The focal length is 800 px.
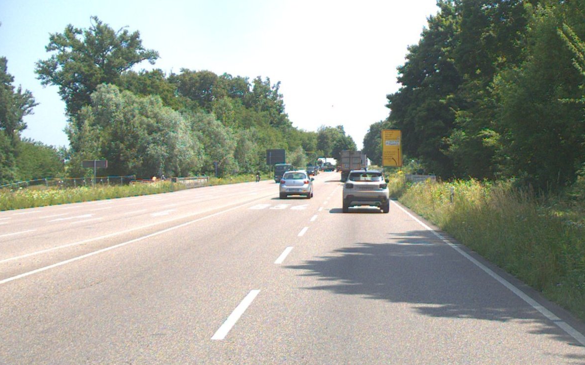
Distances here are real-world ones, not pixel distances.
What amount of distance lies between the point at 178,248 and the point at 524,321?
382 inches

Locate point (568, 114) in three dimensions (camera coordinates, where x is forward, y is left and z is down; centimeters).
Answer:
(3671, -1300, -305)

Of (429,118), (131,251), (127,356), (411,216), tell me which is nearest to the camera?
(127,356)

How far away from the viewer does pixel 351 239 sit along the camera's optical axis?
18901mm

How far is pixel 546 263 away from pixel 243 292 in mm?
3956

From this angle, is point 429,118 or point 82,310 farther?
point 429,118

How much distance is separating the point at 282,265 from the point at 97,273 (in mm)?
2978

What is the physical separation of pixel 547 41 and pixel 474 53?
45.4ft

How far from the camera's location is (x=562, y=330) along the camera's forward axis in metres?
7.76

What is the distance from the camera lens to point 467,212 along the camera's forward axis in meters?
20.2

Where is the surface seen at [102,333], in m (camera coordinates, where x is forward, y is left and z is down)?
(8.01, 1.83, 1.39)

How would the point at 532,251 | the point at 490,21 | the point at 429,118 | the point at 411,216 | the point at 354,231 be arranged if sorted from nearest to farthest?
the point at 532,251, the point at 354,231, the point at 411,216, the point at 490,21, the point at 429,118

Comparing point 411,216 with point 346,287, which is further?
point 411,216

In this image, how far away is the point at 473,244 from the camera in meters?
16.2

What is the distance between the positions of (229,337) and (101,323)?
1.55m

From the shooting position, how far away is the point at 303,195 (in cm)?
4186

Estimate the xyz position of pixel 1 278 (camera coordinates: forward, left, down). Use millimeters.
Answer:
(12223, 4243, 1339)

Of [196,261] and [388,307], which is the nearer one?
[388,307]

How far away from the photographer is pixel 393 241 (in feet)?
60.3

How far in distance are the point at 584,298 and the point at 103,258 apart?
30.6 feet

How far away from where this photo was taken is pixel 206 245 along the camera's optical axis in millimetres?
17447

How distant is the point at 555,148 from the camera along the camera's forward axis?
40923mm

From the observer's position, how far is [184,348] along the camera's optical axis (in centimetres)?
724
